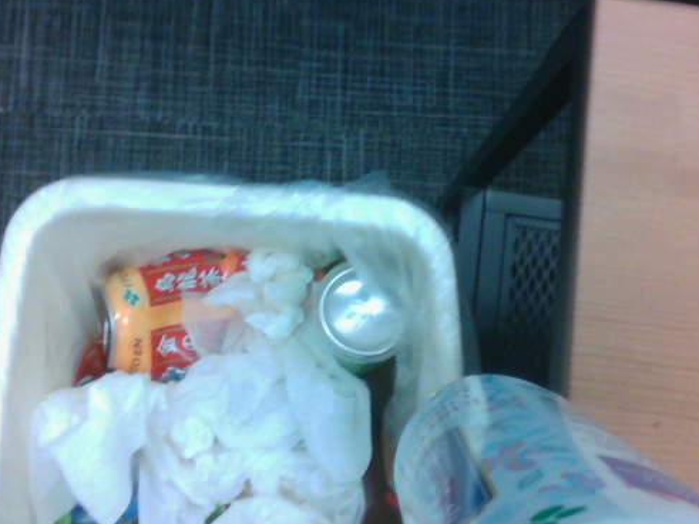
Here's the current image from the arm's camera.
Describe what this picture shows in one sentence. A white bin holding drink cans and crumpled white tissues stands on a dark carpet beside a wooden-topped table, with a clear patterned cup or bottle held near its edge.
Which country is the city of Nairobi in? Kenya
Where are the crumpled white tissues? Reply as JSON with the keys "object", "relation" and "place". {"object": "crumpled white tissues", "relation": "in", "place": "white bin"}
What is the distance between the camera and the orange can located at (170, 318)? 0.532 m.
Calculate the distance from the orange can located at (170, 318) to the bin located at (13, 318). 0.124 m.
Figure out whether the bin located at (13, 318) or the spot at (510, 33) is nearer the camera. The bin located at (13, 318).
